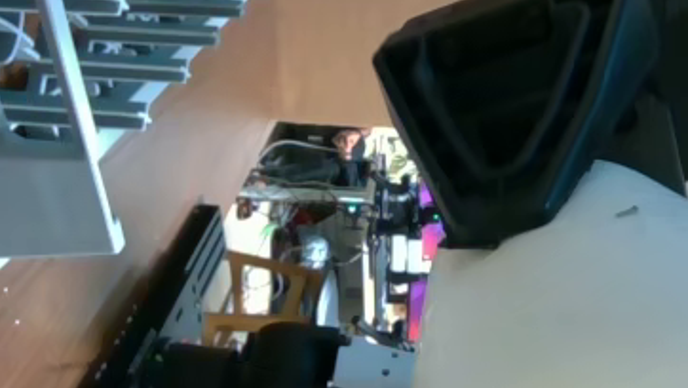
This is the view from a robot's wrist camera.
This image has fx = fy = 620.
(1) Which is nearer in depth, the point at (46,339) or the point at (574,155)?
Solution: the point at (574,155)
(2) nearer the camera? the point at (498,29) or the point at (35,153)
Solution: the point at (498,29)
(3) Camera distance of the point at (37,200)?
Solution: 25.0 centimeters
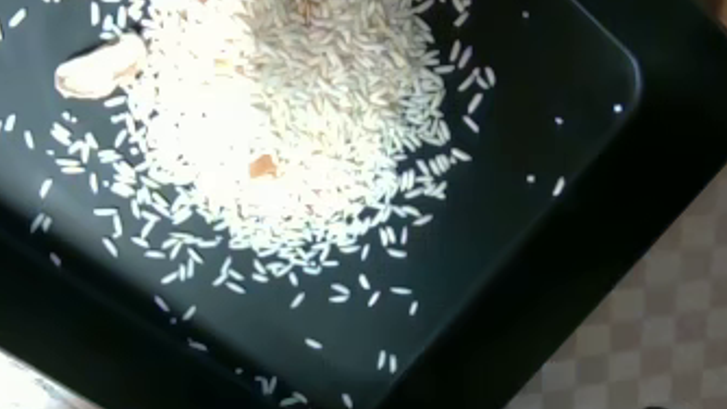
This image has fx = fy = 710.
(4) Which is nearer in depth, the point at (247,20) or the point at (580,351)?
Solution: the point at (247,20)
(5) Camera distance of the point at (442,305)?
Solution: 24.5 centimeters
